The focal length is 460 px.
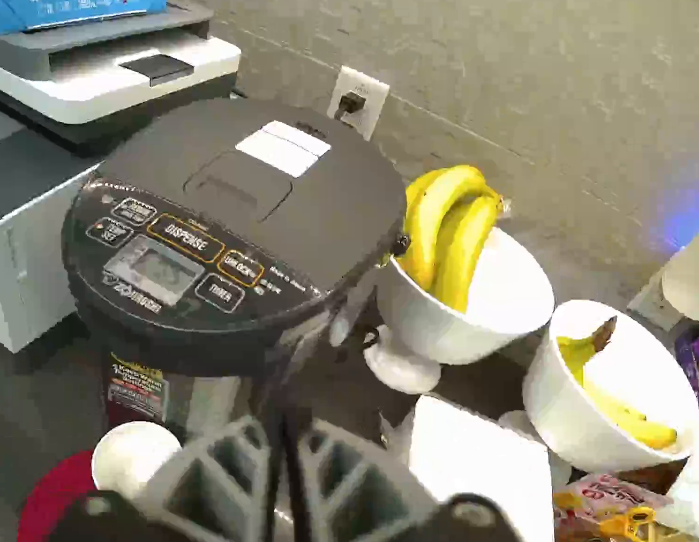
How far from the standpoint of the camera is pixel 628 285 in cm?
64.9

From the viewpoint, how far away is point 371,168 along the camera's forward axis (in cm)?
37.5

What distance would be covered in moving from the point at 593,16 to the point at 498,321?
0.371m

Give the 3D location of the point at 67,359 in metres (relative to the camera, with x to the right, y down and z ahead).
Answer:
(-0.341, 0.106, 0.502)

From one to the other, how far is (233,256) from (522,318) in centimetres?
42.8

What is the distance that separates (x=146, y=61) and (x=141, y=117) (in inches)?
2.62

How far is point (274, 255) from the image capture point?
262mm

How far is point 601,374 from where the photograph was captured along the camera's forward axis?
605 mm

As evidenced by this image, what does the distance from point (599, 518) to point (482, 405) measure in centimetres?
21.3

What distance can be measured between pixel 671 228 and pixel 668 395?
211 mm

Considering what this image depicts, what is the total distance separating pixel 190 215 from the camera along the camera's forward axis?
0.856 ft

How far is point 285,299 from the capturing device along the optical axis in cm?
24.5

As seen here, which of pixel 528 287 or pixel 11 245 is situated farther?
pixel 528 287

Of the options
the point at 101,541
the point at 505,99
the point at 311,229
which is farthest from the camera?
the point at 505,99

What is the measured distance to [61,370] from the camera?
48.9 cm

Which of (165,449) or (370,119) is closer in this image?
(165,449)

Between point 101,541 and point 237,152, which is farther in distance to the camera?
point 237,152

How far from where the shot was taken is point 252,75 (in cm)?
69.2

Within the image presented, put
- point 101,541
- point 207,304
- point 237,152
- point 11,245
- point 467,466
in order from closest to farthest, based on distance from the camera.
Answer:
1. point 101,541
2. point 207,304
3. point 237,152
4. point 11,245
5. point 467,466

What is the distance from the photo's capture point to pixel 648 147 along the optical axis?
1.807 feet

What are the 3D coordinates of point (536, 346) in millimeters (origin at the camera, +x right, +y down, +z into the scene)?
(302, 118, 748)

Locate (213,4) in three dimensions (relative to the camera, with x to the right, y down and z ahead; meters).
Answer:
(-0.198, -0.406, 0.654)

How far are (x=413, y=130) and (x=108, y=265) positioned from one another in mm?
517
